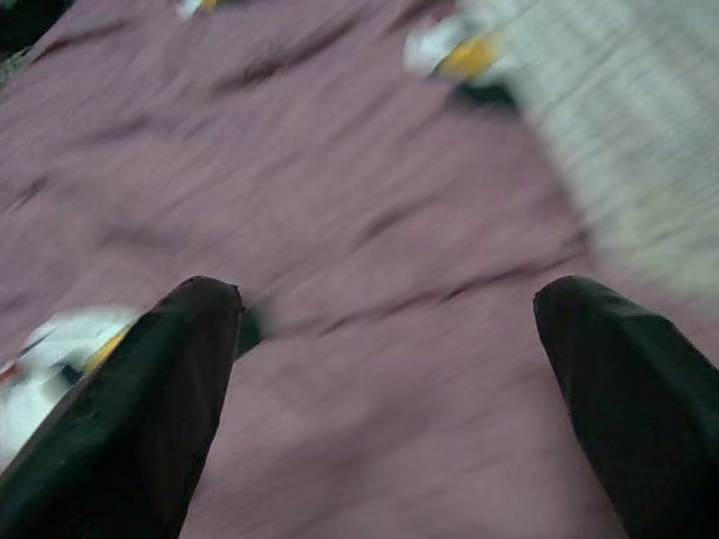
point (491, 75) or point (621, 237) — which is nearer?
point (621, 237)

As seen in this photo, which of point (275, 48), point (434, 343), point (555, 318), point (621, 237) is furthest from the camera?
point (275, 48)

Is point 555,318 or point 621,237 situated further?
point 621,237

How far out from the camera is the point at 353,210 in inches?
9.26

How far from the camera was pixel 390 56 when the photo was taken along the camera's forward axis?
13.19 inches

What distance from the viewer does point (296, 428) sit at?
0.166 metres

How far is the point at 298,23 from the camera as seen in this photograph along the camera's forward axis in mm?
391

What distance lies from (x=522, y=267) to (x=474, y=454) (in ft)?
0.257

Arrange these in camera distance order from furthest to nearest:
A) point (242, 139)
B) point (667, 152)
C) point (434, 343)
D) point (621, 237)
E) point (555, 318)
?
point (242, 139) → point (667, 152) → point (621, 237) → point (434, 343) → point (555, 318)

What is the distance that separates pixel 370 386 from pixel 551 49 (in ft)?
1.009

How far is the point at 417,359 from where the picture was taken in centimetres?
17.5

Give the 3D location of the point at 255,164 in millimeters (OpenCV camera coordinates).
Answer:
(-64, -62, 282)

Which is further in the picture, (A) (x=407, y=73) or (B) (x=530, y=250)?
(A) (x=407, y=73)

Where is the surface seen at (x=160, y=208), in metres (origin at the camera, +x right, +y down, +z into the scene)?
(-0.117, -0.034, 0.269)

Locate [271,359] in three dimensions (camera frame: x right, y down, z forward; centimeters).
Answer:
(-3.5, 3.8, 18.3)

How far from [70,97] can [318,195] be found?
0.291 m

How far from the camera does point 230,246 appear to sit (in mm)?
234

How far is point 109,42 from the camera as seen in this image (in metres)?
0.464

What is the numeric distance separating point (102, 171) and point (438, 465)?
0.279 meters

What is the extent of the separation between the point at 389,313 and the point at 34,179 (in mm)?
274

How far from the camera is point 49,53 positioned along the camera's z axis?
1.572 feet

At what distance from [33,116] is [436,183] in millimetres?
354

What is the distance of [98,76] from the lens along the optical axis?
41.2 cm
